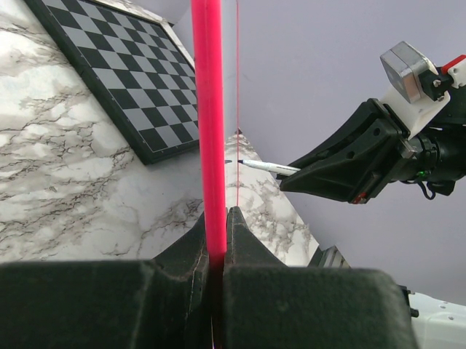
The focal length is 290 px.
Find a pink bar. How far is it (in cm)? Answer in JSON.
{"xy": [204, 54], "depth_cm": 6.6}
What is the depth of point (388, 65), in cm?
25.1
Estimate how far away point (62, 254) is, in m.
0.243
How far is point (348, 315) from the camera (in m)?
0.030
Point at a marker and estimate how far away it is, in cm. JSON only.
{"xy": [282, 170], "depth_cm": 30.6}
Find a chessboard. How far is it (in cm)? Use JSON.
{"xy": [129, 63], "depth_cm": 45.6}
